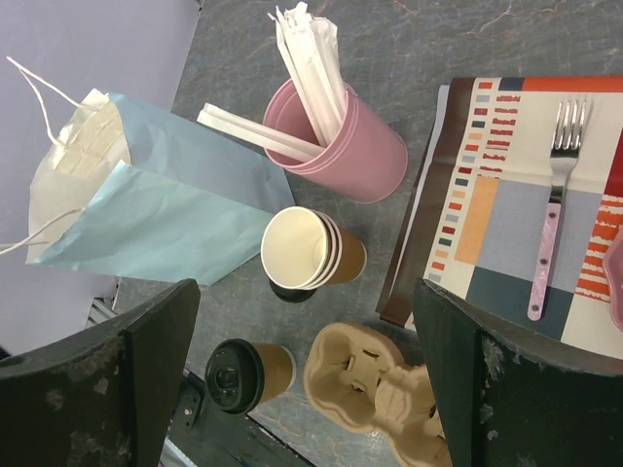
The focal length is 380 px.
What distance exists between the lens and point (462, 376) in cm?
10.1

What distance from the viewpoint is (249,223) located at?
1.641 ft

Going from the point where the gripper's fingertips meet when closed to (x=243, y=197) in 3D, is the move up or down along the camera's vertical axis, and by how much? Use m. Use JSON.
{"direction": "up", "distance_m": 0.066}

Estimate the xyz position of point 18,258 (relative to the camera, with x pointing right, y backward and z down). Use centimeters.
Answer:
(-55.5, -71.7, 4.6)

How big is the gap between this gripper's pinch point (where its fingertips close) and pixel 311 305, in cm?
38.0

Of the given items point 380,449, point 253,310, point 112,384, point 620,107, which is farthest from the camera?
point 253,310

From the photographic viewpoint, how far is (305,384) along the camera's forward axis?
0.437m

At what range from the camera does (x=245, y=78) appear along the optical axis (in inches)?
26.73

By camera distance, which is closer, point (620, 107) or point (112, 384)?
point (112, 384)

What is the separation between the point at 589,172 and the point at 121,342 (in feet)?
1.401

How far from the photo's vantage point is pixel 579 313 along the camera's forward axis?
0.351 m

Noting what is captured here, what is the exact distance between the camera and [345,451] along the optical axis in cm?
46.0

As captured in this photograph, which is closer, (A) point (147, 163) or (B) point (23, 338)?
(A) point (147, 163)

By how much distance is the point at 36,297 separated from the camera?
75.9 centimetres

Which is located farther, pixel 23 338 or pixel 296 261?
pixel 23 338

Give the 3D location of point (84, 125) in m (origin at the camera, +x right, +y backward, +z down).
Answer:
(-0.270, -0.451, -0.131)

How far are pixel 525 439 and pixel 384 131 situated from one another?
38.3 cm

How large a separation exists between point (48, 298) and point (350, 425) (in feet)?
2.294

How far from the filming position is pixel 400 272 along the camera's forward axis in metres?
0.457

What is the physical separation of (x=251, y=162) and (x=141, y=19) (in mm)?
513

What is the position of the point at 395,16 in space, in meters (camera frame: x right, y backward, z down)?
(0.119, -0.522, -0.302)

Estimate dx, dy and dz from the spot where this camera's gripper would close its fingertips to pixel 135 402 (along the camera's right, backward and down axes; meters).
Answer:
(-0.042, 0.054, 0.022)

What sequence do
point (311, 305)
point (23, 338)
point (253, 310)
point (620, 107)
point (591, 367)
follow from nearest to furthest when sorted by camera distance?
point (591, 367) → point (620, 107) → point (311, 305) → point (253, 310) → point (23, 338)

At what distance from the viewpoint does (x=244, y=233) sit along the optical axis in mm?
517

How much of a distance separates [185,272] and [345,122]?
0.344 meters

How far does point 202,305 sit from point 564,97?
0.574m

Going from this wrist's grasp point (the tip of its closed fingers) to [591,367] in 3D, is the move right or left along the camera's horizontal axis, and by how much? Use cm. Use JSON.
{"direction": "right", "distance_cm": 4.9}
